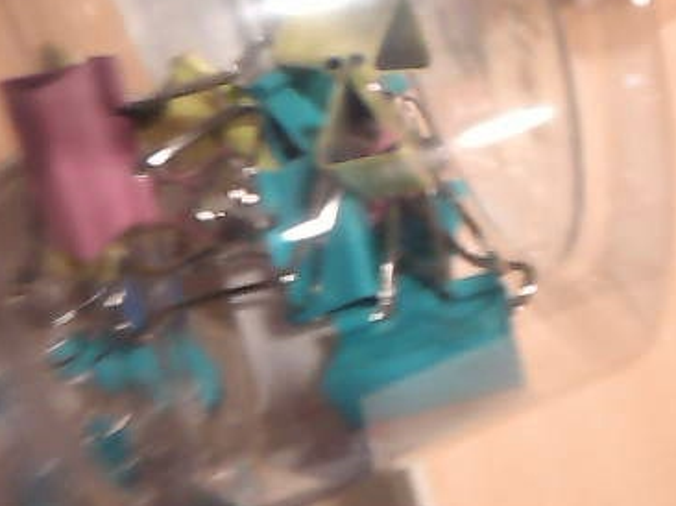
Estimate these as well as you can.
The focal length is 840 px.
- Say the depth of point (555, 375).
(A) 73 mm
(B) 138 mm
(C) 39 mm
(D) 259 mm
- (D) 259 mm
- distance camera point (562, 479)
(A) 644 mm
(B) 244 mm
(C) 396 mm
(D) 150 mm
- (B) 244 mm
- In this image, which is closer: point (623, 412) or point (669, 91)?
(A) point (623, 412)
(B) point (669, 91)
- (A) point (623, 412)
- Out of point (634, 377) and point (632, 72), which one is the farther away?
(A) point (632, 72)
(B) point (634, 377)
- (A) point (632, 72)
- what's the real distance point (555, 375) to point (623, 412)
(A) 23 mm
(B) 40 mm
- (A) 23 mm
